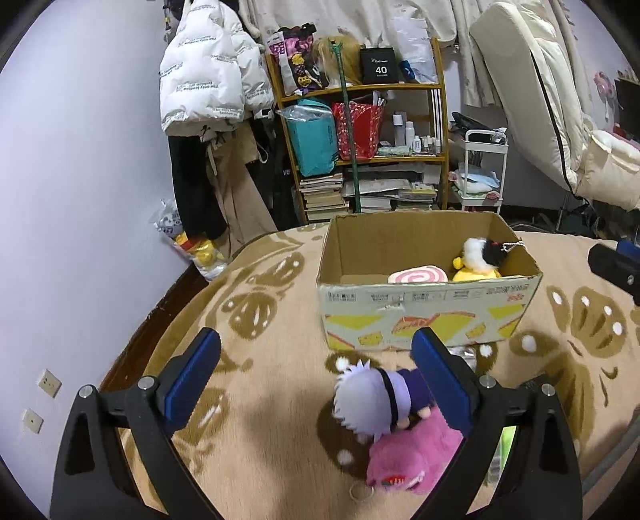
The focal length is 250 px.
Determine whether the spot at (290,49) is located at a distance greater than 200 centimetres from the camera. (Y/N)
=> N
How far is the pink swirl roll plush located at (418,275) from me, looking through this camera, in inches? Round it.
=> 11 inches
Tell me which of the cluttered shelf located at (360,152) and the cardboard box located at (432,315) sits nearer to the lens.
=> the cardboard box
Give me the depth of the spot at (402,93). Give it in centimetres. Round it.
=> 98 centimetres
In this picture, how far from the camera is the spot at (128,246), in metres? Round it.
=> 0.83 metres
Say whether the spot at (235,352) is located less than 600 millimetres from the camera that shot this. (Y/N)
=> Y
